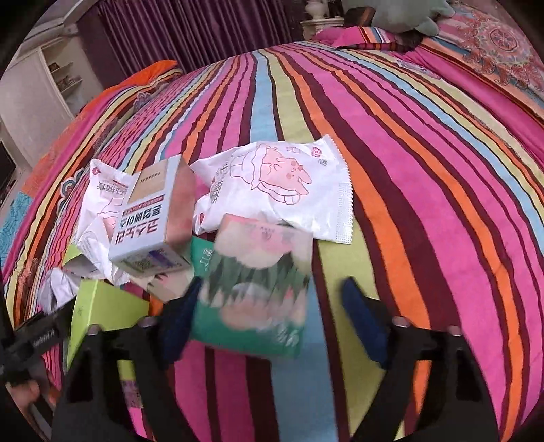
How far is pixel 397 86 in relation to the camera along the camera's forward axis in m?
0.263

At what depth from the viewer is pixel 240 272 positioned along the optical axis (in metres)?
0.096

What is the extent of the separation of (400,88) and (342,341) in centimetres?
38.6

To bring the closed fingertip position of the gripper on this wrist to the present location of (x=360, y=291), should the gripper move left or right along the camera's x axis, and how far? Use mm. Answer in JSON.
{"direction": "right", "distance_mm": 42}

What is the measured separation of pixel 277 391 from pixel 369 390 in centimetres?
5.1

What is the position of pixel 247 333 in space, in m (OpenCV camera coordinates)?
(-0.013, 0.050, 0.086)

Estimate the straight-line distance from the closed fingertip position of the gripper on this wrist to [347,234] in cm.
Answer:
5.5

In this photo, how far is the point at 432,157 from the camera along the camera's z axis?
154 mm

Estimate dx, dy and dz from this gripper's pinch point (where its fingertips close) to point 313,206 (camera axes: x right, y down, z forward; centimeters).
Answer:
(2.4, -4.8, 0.3)

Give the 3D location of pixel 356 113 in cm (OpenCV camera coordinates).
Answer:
(10.4, -14.2, 22.4)

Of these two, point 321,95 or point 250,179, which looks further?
point 321,95

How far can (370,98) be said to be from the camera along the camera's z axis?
0.802 ft

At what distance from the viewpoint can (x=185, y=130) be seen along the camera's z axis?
0.304 metres

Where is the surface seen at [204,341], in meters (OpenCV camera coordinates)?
(-0.033, 0.055, 0.083)

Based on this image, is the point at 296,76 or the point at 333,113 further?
the point at 296,76

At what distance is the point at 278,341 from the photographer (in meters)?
0.084

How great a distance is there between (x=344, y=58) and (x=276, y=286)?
618 mm

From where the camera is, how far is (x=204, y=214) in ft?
0.464

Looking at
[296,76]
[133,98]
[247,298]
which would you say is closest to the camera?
[247,298]

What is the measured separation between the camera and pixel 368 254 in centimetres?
12.2

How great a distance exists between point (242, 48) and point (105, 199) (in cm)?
269.6

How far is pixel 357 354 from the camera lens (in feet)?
0.296

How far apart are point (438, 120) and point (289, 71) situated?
354mm

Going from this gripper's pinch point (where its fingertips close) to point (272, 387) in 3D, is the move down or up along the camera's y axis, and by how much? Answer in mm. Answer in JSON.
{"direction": "down", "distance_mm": 54}

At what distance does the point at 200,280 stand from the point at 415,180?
0.176m

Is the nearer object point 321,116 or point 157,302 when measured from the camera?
point 157,302

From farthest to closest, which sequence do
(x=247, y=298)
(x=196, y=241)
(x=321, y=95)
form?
(x=321, y=95) → (x=196, y=241) → (x=247, y=298)
